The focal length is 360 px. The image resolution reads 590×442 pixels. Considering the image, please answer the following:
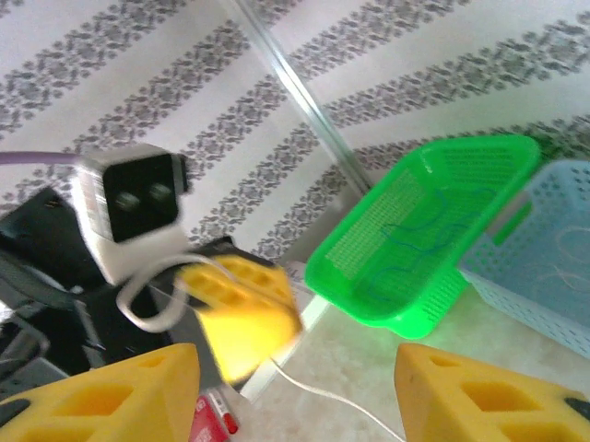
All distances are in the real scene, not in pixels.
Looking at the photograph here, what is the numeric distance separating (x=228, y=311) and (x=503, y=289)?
0.358m

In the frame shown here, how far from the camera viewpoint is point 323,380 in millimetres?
565

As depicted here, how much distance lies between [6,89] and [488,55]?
0.754 metres

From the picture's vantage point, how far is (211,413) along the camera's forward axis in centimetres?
65.5

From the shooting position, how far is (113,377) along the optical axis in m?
0.072

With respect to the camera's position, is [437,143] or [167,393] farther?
[437,143]

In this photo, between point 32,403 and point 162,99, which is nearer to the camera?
point 32,403

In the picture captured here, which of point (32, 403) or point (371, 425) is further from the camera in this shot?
point (371, 425)

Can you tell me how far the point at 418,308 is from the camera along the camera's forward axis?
1.459ft

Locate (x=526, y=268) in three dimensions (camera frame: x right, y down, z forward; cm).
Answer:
(31.1, 5.8, 48.2)

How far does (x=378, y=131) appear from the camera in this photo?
30.98 inches

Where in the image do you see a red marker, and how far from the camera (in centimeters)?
(230, 424), 60.6 centimeters

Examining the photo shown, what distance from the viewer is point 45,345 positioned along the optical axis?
239 millimetres

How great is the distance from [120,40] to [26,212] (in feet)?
1.929

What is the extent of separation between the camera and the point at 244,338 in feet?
0.484

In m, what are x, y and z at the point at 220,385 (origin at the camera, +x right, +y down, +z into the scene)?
(-0.032, 0.070, 0.157)

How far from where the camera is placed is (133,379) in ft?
0.233

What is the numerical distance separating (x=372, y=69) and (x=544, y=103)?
290mm
